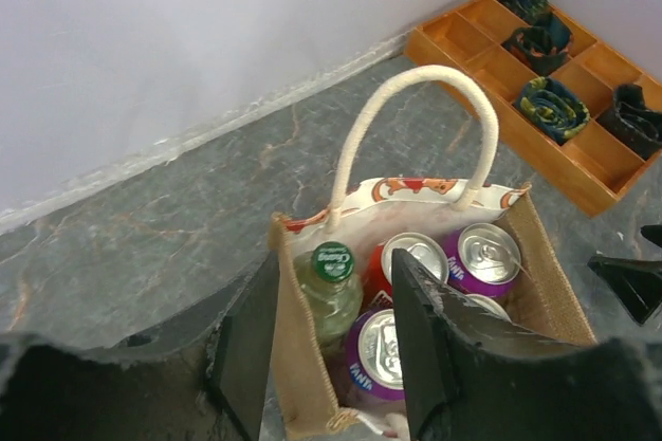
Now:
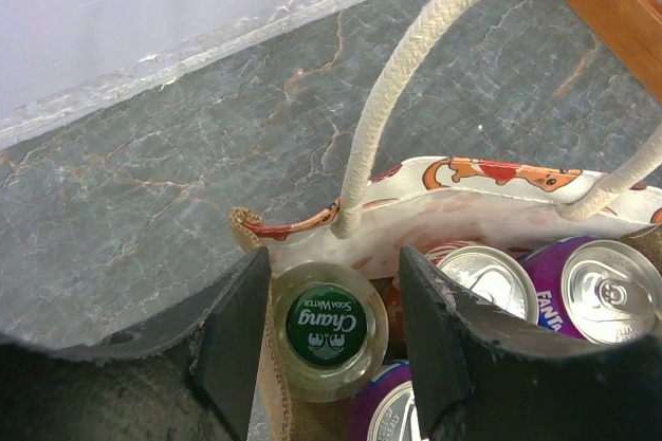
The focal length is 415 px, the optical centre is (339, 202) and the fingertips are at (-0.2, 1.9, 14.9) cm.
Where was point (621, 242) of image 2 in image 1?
[488, 223]
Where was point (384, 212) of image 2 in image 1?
[351, 219]
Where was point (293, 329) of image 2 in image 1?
[316, 264]
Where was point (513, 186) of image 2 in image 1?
[423, 193]
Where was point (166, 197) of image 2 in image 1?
[179, 241]
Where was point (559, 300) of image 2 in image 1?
[460, 261]
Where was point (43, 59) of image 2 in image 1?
[90, 145]
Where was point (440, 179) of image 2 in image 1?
[382, 193]
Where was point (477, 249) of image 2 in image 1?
[407, 234]
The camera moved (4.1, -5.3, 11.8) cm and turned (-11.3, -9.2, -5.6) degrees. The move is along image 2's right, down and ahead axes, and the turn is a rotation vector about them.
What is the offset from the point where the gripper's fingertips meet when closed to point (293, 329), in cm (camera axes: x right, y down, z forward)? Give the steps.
Same point in image 1: (316, 264)
Lens distortion: small
Corrected for the turn = (316, 264) rotated by (11.3, 9.2, 5.6) degrees = (381, 182)
Shift in y = 182 - 329 = -147 px
Pixels from centre = 182 - 202 = -20 px
Depth = (focal length · move down - pixels from centre · move ahead) / shift = (415 · (-5.3) - (-20) · 11.8) / (-147) = (-2199.5 - (-236)) / (-147) = -1963.5 / (-147) = 13.4 cm
Right of the camera = (x - centre x) · depth / focal length = (293 - 339) · 13.4 / 415 = -1.5 cm
Down from the camera = (y - centre y) · depth / focal length = (329 - 202) · 13.4 / 415 = 4.1 cm
Offset = (right, down, depth) - fingertips = (-1.5, 4.1, 13.4) - (-0.2, 1.9, 14.9) = (-1.3, 2.2, -1.5) cm
Would the fingertips close on that exact spot? maybe
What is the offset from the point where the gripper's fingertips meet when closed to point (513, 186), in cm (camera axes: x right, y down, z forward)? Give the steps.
Same point in image 1: (423, 193)
Lens distortion: small
Corrected for the turn = (423, 193) rotated by (11.3, 9.2, 5.6) degrees = (503, 120)
Shift in y = 120 - 186 = -66 px
Pixels from centre = 120 - 202 = -82 px
Depth = (focal length · move down - pixels from centre · move ahead) / shift = (415 · (-5.3) - (-82) · 11.8) / (-66) = (-2199.5 - (-967.6)) / (-66) = -1231.9 / (-66) = 18.7 cm
Right of the camera = (x - centre x) · depth / focal length = (513 - 339) · 18.7 / 415 = 7.8 cm
Down from the camera = (y - centre y) · depth / focal length = (186 - 202) · 18.7 / 415 = -0.7 cm
Offset = (right, down, depth) - fingertips = (7.8, -0.7, 18.7) - (-0.2, 1.9, 14.9) = (8.0, -2.6, 3.8) cm
Would the fingertips close on that exact spot? no
